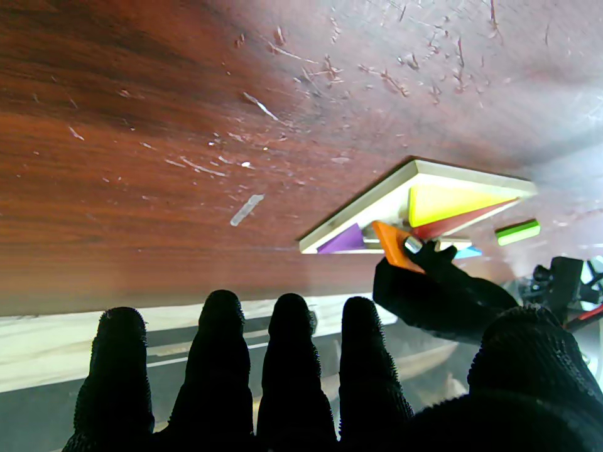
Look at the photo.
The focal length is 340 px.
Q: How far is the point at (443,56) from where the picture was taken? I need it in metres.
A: About 0.156 metres
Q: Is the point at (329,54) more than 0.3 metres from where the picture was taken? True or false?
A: False
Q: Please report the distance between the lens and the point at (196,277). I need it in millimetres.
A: About 426 millimetres
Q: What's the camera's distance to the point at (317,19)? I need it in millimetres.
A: About 127 millimetres
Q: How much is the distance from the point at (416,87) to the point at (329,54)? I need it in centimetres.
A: About 5.4 centimetres
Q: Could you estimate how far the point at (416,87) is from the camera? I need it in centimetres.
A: About 17.3 centimetres
